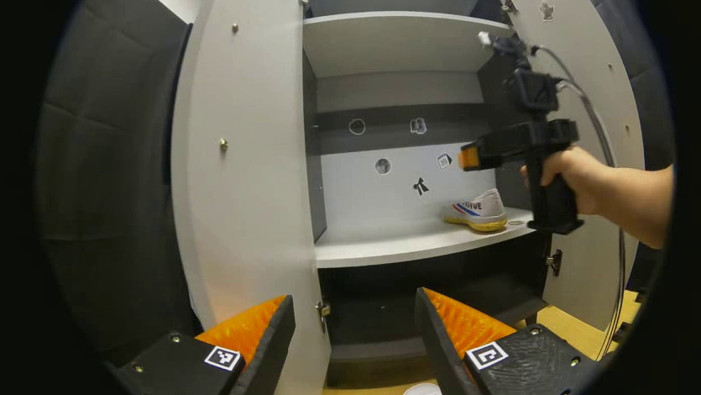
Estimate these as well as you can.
Q1. Does the point at (210,187) appear deeper in the image than the point at (521,260)?
A1. No.

Q2. The point at (378,144) and the point at (203,61): which of them is farther from the lens?
A2. The point at (378,144).

Q3. the depth at the point at (211,78)?
A3. 144 mm.

